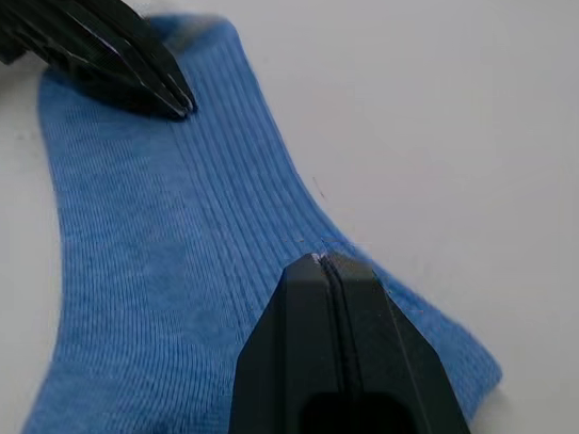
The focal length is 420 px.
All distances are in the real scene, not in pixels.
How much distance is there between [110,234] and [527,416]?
0.386 ft

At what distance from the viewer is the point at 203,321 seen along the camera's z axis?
0.102 meters

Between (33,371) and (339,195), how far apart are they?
9.6 cm

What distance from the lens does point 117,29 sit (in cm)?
14.5

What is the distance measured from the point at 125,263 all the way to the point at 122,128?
0.195 ft

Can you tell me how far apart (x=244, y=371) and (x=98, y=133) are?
11.7 cm

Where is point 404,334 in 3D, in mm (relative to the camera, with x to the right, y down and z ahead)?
(19, 19, 67)

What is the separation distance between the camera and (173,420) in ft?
0.274

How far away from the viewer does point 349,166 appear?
0.467 feet

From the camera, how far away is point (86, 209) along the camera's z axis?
0.415 feet

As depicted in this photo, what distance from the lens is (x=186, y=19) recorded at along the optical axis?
0.190 metres

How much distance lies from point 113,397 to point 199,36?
14.9 cm

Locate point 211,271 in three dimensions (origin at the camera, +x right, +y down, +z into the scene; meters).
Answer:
(-0.021, 0.015, 0.113)

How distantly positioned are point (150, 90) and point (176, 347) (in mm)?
92

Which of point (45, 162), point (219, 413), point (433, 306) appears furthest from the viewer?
point (45, 162)

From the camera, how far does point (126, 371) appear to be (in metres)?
0.092

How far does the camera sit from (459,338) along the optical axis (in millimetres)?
104

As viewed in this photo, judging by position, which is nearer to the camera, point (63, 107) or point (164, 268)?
point (164, 268)

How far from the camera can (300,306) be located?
6.9 centimetres

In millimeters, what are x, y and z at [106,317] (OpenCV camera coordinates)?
(-46, 25, 103)

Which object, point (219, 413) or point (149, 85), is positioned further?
point (149, 85)

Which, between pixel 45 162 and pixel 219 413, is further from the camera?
pixel 45 162

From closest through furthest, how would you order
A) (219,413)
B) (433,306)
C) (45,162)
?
(219,413) → (433,306) → (45,162)
